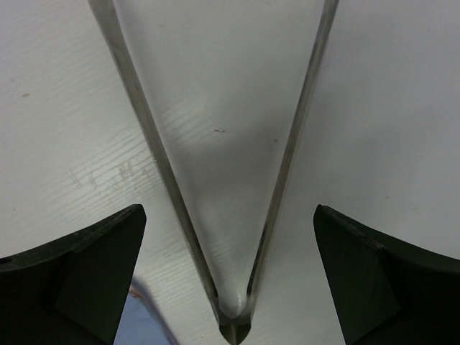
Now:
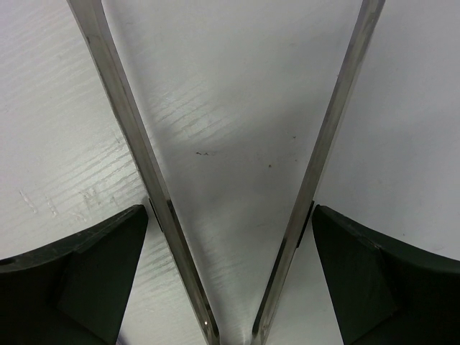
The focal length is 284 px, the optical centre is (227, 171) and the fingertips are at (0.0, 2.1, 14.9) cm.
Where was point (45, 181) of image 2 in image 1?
[87, 157]
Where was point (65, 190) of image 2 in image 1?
[104, 165]
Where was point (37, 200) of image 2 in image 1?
[79, 173]
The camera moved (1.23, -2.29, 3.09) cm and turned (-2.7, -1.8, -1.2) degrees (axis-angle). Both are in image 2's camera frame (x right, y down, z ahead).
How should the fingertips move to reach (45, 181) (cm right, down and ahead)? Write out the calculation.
Same point in image 1: (87, 157)
Lens distortion: small
With the camera's turn undone = (87, 157) rotated by (2.7, 1.8, 1.2) degrees = (98, 141)
Disparity in x = 98 - 45 = 53 px
Pixels from centre = 98 - 227 = -129 px
Depth = (focal length · move right - pixels from centre · move ahead) / disparity = (284 · 1.23 - (-129) · 3.09) / 53 = (349.32 - (-398.61)) / 53 = 747.93 / 53 = 14.1 cm
Right of the camera = (x - centre x) · depth / focal length = (45 - 227) · 14.1 / 284 = -9.0 cm
Down from the camera = (y - centre y) · depth / focal length = (181 - 171) · 14.1 / 284 = 0.5 cm
From the fingertips = (right, down, depth) - fingertips = (-9.0, 0.5, 14.1) - (0.0, 2.1, 14.9) = (-9.0, -1.6, -0.8) cm
Is that point where the fingertips would close? no
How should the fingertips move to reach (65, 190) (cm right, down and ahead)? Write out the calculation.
Same point in image 1: (104, 165)
Lens distortion: small
With the camera's turn undone = (104, 165) rotated by (2.7, 1.8, 1.2) degrees = (114, 149)
Disparity in x = 114 - 65 = 49 px
Pixels from centre = 114 - 227 = -113 px
Depth = (focal length · move right - pixels from centre · move ahead) / disparity = (284 · 1.23 - (-113) · 3.09) / 49 = (349.32 - (-349.17)) / 49 = 698.49 / 49 = 14.3 cm
Right of the camera = (x - centre x) · depth / focal length = (65 - 227) · 14.3 / 284 = -8.2 cm
Down from the camera = (y - centre y) · depth / focal length = (190 - 171) · 14.3 / 284 = 1.0 cm
From the fingertips = (right, down, depth) - fingertips = (-8.2, 1.0, 14.3) - (0.0, 2.1, 14.9) = (-8.2, -1.1, -0.6) cm
Is that point where the fingertips would close? no
